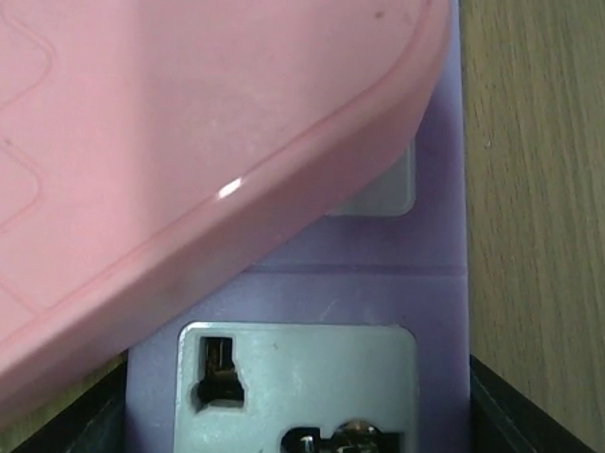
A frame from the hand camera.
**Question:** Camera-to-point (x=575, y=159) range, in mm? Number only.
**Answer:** 144

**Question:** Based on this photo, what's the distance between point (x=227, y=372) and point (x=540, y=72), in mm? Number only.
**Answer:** 119

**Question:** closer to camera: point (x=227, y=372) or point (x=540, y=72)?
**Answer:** point (x=227, y=372)

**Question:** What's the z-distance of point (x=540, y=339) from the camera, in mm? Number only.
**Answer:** 133

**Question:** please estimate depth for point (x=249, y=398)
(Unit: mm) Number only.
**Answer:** 77

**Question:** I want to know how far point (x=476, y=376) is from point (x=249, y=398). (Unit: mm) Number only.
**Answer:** 36

